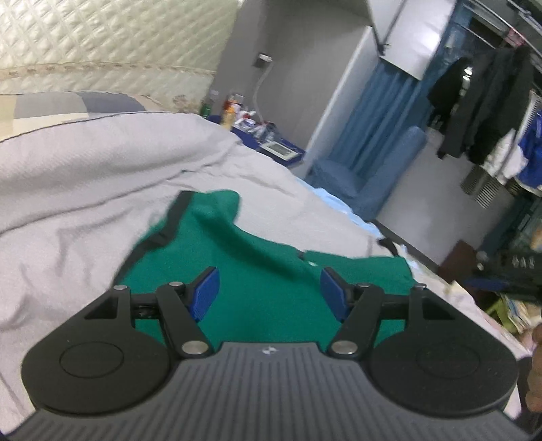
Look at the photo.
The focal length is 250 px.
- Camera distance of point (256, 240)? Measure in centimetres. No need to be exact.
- about 32 centimetres
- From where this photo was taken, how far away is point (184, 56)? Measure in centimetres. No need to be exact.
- about 77 centimetres
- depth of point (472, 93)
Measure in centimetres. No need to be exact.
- about 87 centimetres
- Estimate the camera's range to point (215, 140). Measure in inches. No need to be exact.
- about 24 inches
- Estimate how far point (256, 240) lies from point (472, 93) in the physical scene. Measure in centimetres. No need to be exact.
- about 134 centimetres
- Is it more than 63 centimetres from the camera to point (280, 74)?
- yes
